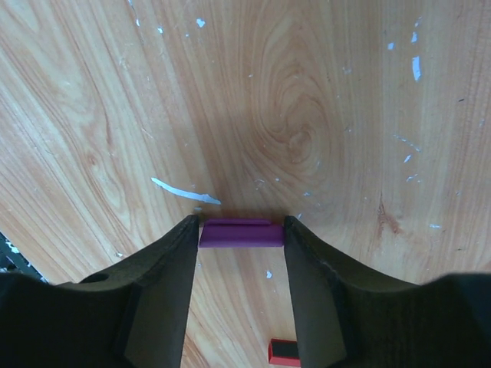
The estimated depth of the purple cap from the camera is 144 mm.
